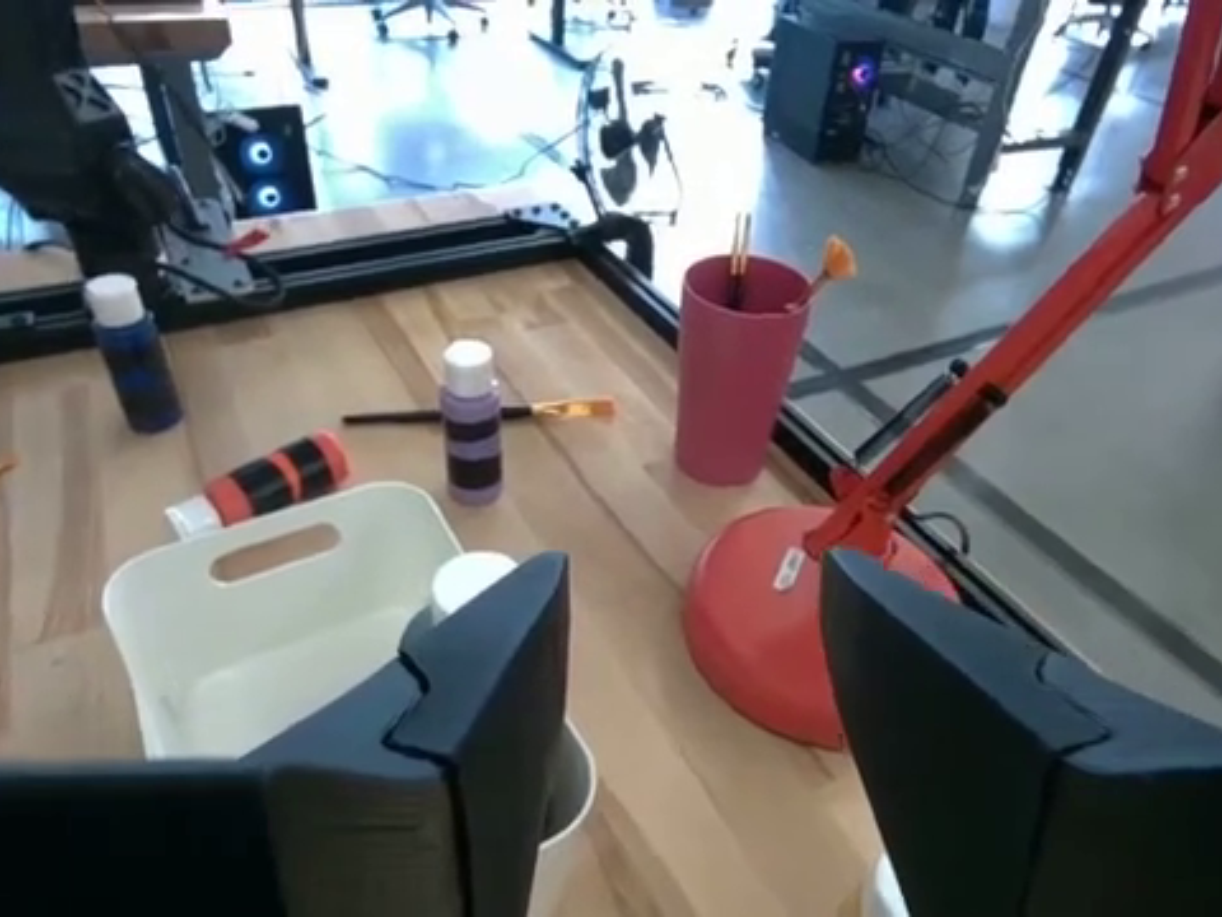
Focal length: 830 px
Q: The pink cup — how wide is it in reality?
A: about 2.5 inches
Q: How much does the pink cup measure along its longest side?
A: about 5.3 inches
